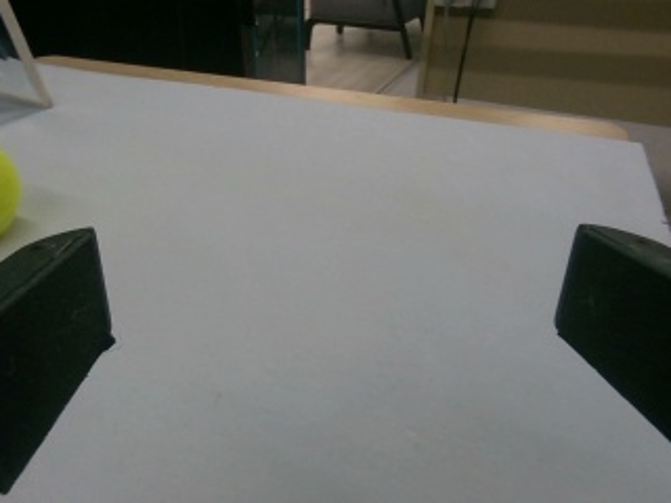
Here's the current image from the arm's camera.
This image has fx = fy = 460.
What's farther from the viewpoint: the spot at pixel column 609, row 418 or the spot at pixel column 529, row 89?
spot at pixel column 529, row 89
From the camera, how far is the spot at pixel column 418, row 116? (in cm)
41.5
I'm trying to figure out how much farther back the spot at pixel column 154, row 116 is than the spot at pixel column 464, row 158. Any idea? (in cm)
6.9
